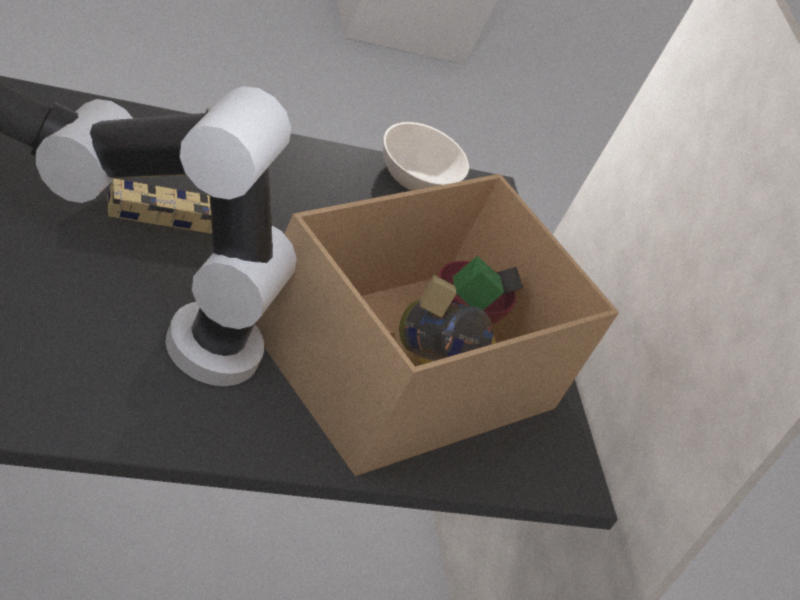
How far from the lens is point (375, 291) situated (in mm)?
2415

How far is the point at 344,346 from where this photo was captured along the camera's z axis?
2099 mm

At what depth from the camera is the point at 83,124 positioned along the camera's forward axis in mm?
2120

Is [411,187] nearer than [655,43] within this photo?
Yes

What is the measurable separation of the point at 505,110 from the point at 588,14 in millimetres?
765

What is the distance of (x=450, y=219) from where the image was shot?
238.2 centimetres

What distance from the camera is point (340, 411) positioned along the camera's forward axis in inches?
84.03

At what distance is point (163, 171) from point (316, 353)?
1.086 feet

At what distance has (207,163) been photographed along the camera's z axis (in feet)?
6.385

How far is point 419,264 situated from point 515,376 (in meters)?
0.313

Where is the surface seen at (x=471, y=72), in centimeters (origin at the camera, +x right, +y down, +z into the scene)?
(20.9, -66.4, 451.1)

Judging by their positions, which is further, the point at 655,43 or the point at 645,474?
the point at 655,43

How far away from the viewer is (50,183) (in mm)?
2148

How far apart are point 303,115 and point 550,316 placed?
6.064 feet

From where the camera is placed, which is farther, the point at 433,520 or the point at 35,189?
the point at 433,520

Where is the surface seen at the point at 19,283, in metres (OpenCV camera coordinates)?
(-0.530, -0.023, 2.155)

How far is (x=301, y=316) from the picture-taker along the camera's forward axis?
2.161 metres
